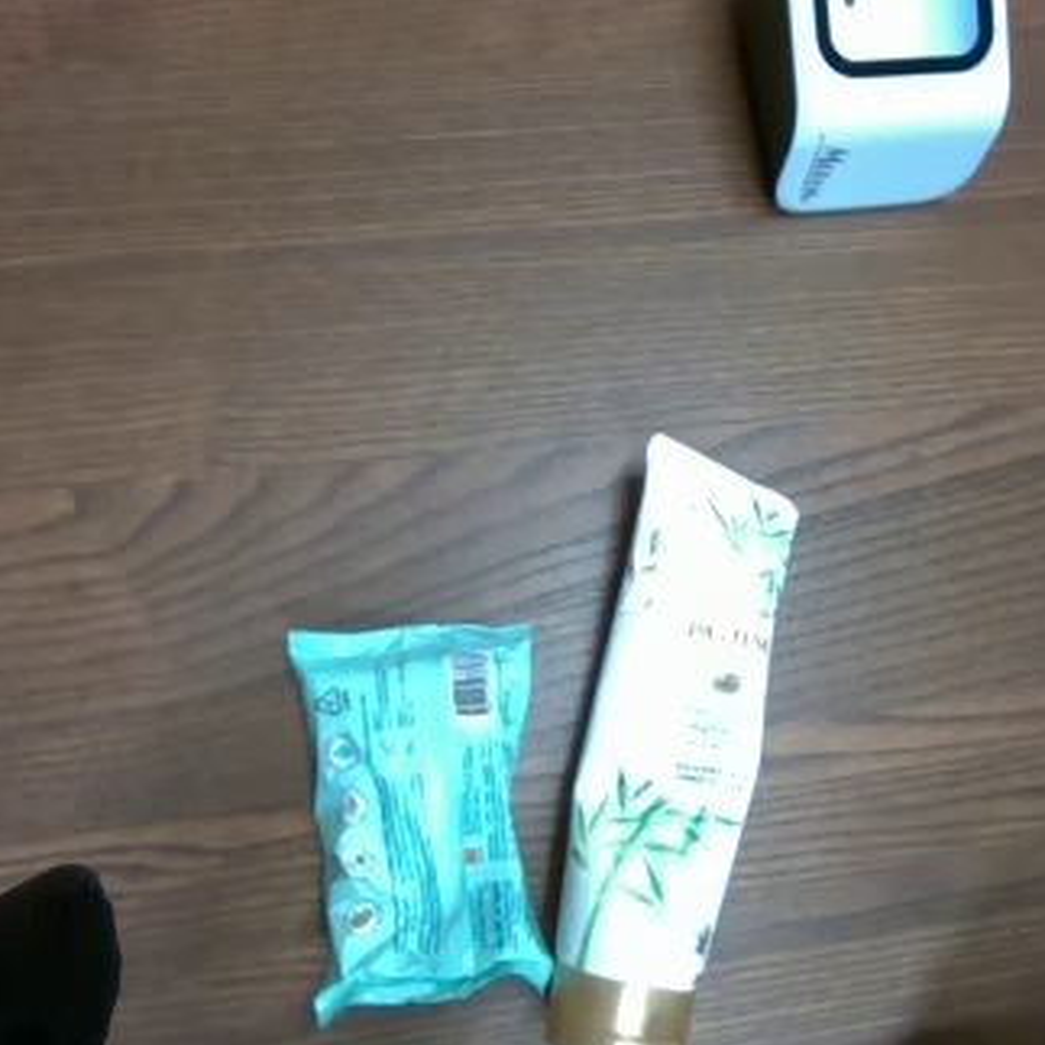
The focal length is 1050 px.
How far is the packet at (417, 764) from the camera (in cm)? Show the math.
True size: about 12.7 cm
Endpoints: (408, 627), (433, 1002)
Size in the image = sqrt((433 - 408)^2 + (1002 - 627)^2) = 376 px
Distance = focal length * true size / size in the image = 1050 * 12.7 / 376 = 35.5 cm
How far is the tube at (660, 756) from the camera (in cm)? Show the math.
True size: about 6.0 cm
Endpoints: (587, 741), (755, 777)
Size in the image = sqrt((755 - 587)^2 + (777 - 741)^2) = 172 px
Distance = focal length * true size / size in the image = 1050 * 6.0 / 172 = 36.6 cm
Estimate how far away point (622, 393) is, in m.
0.420
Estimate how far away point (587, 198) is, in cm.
43.3
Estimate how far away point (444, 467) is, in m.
0.402
